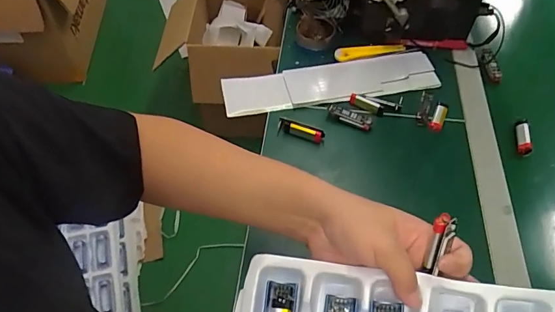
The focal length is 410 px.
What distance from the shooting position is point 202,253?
1.326m

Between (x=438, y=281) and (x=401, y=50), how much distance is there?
490 mm

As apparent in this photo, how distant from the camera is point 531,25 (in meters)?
1.046

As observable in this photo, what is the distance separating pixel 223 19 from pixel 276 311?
1413 mm

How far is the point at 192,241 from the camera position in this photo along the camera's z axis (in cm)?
133.6

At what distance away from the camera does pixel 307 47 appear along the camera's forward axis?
27.94 inches

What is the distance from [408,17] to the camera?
69.6cm

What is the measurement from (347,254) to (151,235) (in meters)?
1.117

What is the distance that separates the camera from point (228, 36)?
1559mm

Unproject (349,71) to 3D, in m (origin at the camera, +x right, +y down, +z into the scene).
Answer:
(0.118, -0.136, 0.671)

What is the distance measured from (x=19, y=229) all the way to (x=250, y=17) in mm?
1330

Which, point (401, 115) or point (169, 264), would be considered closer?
point (401, 115)

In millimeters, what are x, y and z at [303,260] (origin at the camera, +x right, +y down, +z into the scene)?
(23, 92, 356)

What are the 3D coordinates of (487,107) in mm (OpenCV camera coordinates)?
(350, -82, 676)

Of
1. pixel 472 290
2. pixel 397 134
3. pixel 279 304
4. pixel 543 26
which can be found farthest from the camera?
pixel 543 26

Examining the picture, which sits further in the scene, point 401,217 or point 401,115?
point 401,115

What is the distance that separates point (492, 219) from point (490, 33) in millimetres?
372

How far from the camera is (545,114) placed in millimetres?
677

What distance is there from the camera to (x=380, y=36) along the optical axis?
0.705m

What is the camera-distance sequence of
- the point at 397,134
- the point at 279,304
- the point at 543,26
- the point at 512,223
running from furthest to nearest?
the point at 543,26, the point at 397,134, the point at 512,223, the point at 279,304

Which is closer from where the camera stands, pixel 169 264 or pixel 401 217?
pixel 401 217

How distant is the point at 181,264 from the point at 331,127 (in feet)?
2.957

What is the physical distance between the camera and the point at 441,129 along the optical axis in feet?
2.003
